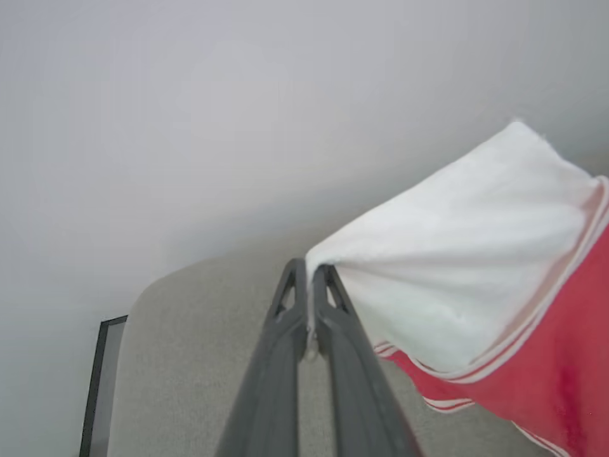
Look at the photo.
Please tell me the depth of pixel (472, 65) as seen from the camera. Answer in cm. Somewhere near 38 cm.
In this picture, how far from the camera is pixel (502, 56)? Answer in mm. Maybe 377 mm.
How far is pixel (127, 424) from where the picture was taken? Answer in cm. Approximately 36 cm.
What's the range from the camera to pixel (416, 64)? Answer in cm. Close to 37 cm.
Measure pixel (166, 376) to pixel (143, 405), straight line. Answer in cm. Around 4 cm.
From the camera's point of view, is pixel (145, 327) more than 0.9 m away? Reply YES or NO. NO
